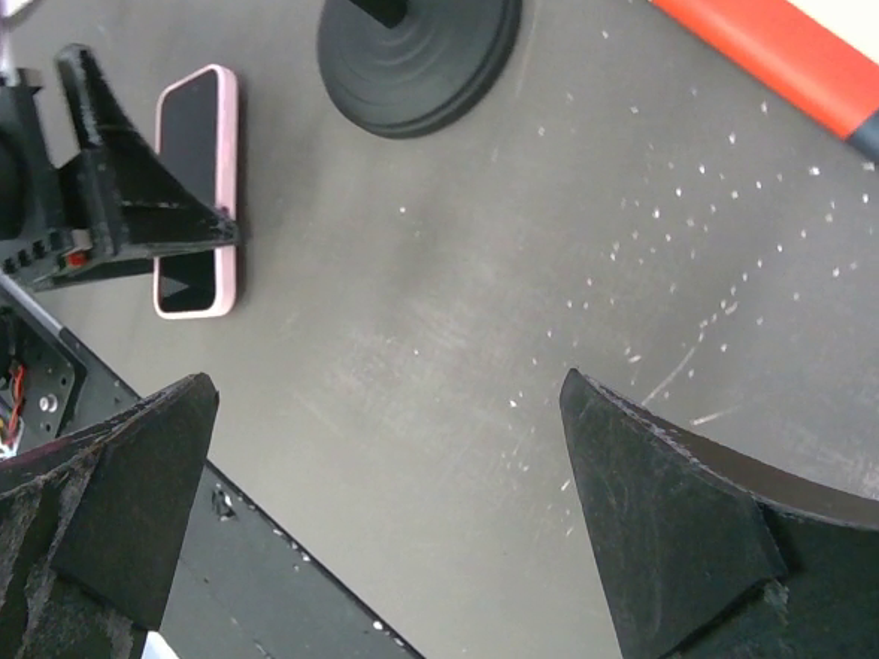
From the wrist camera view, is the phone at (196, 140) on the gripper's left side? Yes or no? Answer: yes
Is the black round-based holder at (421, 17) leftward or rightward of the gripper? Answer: right
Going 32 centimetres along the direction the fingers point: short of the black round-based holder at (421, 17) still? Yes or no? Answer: no
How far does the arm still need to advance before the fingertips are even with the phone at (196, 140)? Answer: approx. 23.0 centimetres
